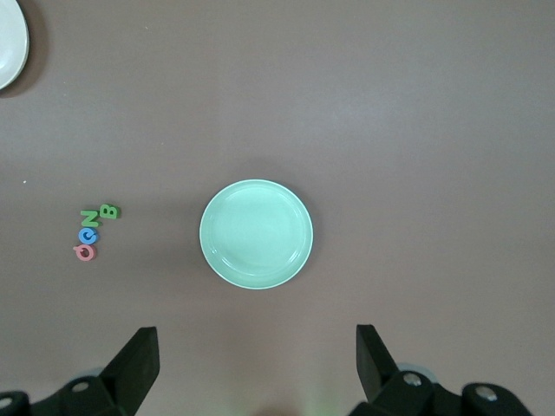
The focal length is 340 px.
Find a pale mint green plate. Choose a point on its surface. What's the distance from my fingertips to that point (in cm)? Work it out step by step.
Where the fingertips would meet: at (257, 331), depth ≈ 16.4 cm
Pale mint green plate: at (255, 224), depth ≈ 60.6 cm
Ahead = object depth - fingertip depth = 60.6 - 16.4 = 44.2 cm
Right of the fingertips ≈ -3.3 cm
Down from the fingertips ≈ -3.2 cm
Distance = √(ahead² + right² + down²) = √(44.2² + (-3.3)² + (-3.2)²) = 44.4 cm
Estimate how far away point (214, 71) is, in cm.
56.7
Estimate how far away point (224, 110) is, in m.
0.577
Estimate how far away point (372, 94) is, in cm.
56.6
